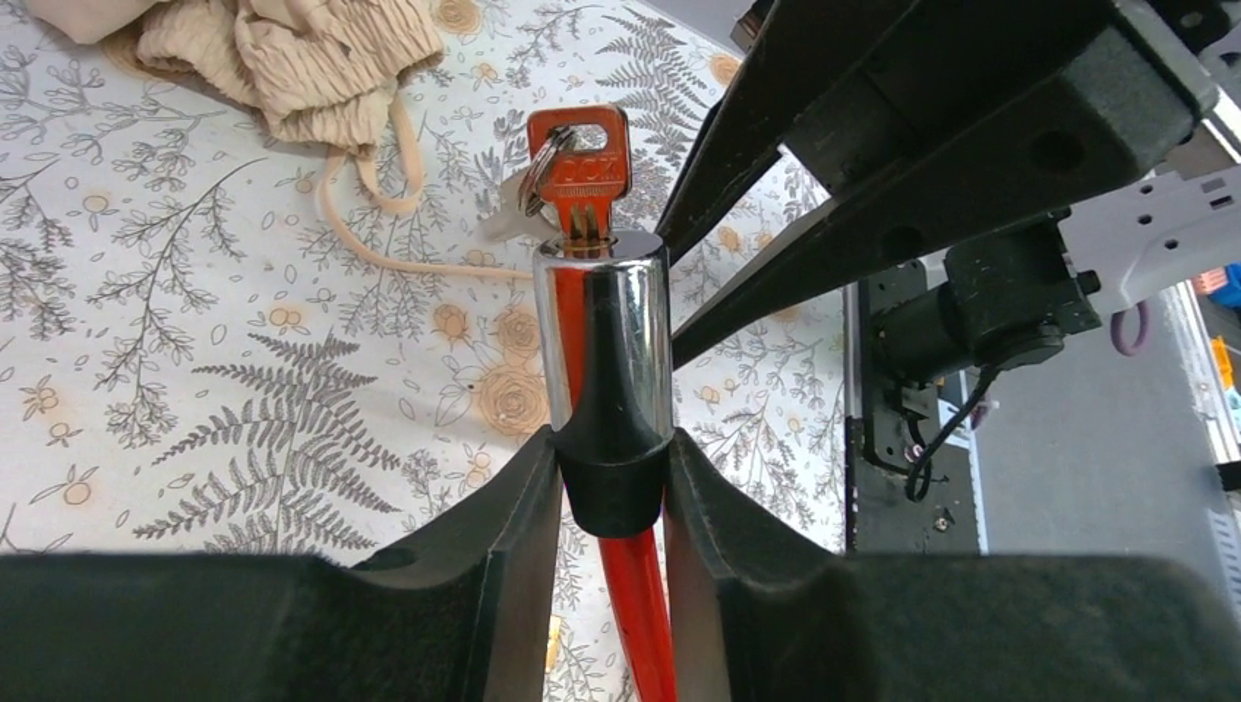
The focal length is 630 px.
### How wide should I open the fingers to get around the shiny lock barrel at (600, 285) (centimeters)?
Around 2.3 cm, I'd say.

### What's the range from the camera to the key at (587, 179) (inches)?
The key at (587, 179) sits about 4.4 in away.

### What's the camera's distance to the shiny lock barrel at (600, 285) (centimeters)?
Close to 10.6 cm.

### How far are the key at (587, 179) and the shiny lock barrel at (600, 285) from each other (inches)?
Looks like 0.8 in.

